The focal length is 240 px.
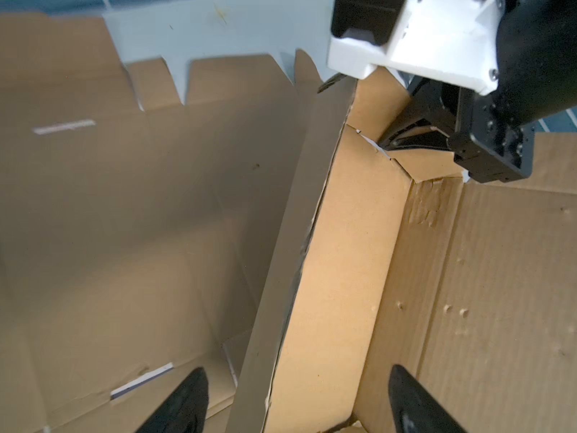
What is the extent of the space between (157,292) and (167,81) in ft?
0.83

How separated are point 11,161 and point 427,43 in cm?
39.1

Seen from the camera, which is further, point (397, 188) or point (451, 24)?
point (397, 188)

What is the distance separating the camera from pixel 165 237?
281 millimetres

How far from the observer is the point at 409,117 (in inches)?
7.05

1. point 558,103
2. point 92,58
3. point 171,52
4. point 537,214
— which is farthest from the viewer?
point 171,52

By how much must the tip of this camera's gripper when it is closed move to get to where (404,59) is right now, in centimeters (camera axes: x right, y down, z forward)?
(5.8, -13.4, 4.1)

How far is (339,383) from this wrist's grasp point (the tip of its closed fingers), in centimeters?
20.3

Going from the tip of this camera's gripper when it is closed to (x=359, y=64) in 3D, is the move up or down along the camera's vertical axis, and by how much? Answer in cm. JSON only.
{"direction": "up", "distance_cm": 13.7}

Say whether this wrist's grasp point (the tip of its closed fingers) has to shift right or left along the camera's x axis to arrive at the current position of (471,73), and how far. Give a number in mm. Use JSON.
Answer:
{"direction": "right", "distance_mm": 94}

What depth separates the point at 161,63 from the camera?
0.34 m

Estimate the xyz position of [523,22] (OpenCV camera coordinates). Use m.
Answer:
(0.118, -0.090, 0.126)

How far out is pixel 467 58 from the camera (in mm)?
131

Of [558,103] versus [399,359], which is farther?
[399,359]

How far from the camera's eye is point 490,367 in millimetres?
194

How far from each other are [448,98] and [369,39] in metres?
0.07

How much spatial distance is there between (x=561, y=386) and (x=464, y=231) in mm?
130

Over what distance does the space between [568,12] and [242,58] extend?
34.9cm

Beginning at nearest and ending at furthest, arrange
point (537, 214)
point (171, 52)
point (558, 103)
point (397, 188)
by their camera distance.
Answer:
point (558, 103) < point (537, 214) < point (397, 188) < point (171, 52)

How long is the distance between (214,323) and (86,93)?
29.8 cm

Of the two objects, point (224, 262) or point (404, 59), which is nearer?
point (404, 59)

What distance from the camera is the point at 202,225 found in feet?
0.96

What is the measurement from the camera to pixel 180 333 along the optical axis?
0.844 feet

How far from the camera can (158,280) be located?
267 millimetres

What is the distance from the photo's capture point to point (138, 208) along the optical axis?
28.4cm

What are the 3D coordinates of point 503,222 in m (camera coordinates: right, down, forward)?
(0.202, 0.006, 0.221)

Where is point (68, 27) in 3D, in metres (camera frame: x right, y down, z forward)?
(-0.235, -0.189, 0.286)
